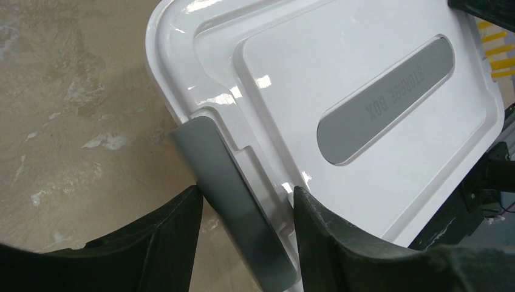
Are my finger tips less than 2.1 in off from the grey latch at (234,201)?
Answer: yes
